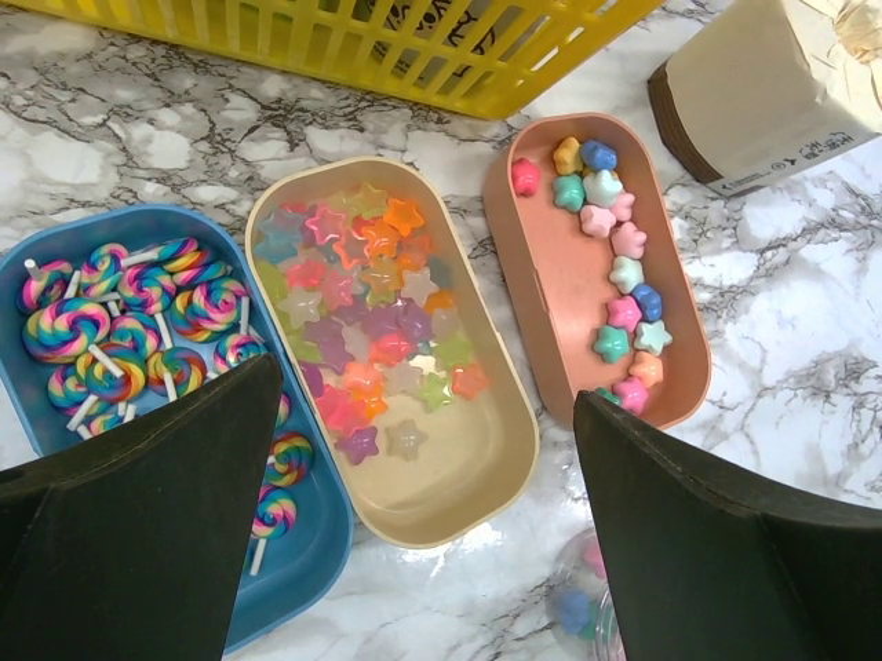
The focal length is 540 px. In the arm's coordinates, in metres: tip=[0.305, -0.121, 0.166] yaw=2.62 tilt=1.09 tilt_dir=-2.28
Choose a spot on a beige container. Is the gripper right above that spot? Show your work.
Beige container: pixel (473, 467)
Where the gripper would land: (342, 419)
Offset right in the image ≈ 0.074 m
Offset up in the image ≈ -0.025 m
Image right, in the arm's axes = (cos(yaw), sin(yaw)) = (cos(2.62), sin(2.62)) = (-0.867, 0.498)
Image up, in the arm's axes = (-sin(yaw), cos(yaw)) = (-0.498, -0.867)
Move = offset right × image right + offset up × image up = 0.074 × (-0.867, 0.498) + (-0.025) × (-0.498, -0.867) = (-0.052, 0.059) m
Target = tip + move = (0.305, -0.121) + (-0.052, 0.059) = (0.253, -0.062) m
Length of the move = √((-0.052)² + 0.059²) = 0.079 m
Lined up (within 0.02 m)? 0.079 ≥ 0.02, so no
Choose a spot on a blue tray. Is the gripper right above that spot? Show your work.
Blue tray: pixel (305, 561)
Where the gripper would land: (342, 419)
Offset right in the image ≈ -0.016 m
Offset up in the image ≈ -0.068 m
Image right, in the arm's axes = (cos(yaw), sin(yaw)) = (cos(2.62), sin(2.62)) = (-0.867, 0.498)
Image up, in the arm's axes = (-sin(yaw), cos(yaw)) = (-0.498, -0.867)
Move = offset right × image right + offset up × image up = -0.016 × (-0.867, 0.498) + (-0.068) × (-0.498, -0.867) = (0.048, 0.051) m
Target = tip + move = (0.305, -0.121) + (0.048, 0.051) = (0.353, -0.070) m
Length of the move = √(0.048² + 0.051²) = 0.070 m
Lined up (within 0.02 m)? 0.070 ≥ 0.02, so no
